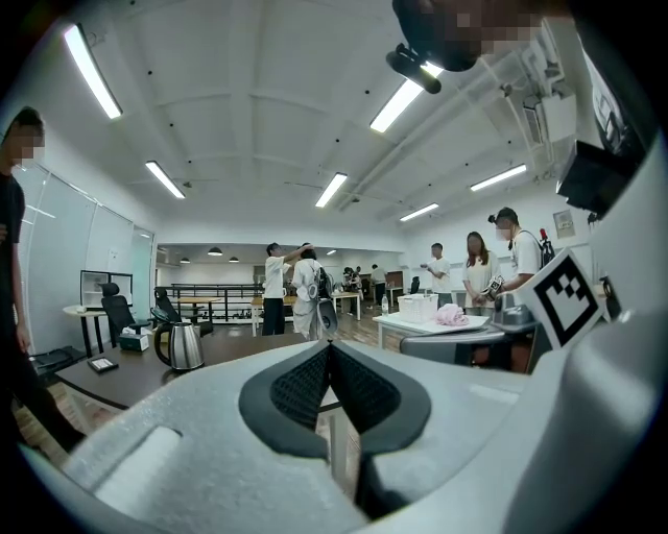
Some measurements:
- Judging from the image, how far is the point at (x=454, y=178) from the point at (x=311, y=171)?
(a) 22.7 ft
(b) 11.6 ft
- (b) 11.6 ft
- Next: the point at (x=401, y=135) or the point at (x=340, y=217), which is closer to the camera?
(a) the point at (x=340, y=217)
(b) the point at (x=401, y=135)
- (b) the point at (x=401, y=135)
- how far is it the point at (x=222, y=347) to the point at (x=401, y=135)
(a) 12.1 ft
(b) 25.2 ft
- (a) 12.1 ft
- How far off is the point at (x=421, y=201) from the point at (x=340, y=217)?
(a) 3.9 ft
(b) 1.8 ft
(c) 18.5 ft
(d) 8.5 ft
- (d) 8.5 ft
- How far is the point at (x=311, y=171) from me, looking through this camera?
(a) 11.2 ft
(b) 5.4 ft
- (a) 11.2 ft
